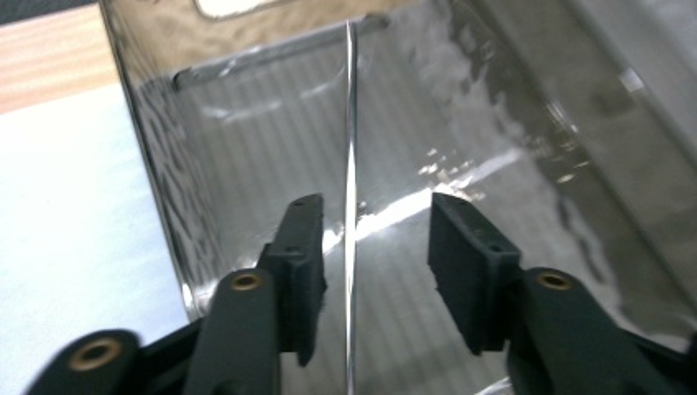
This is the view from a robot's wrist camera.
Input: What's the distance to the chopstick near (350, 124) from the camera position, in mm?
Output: approximately 218 mm
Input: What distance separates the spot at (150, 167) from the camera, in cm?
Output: approximately 12.5 cm
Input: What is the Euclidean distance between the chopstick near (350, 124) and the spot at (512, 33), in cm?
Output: approximately 14.0 cm
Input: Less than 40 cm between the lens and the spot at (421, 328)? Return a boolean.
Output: true
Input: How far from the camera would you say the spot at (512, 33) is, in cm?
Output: approximately 25.2 cm
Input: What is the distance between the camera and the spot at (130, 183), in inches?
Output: approximately 7.8 in
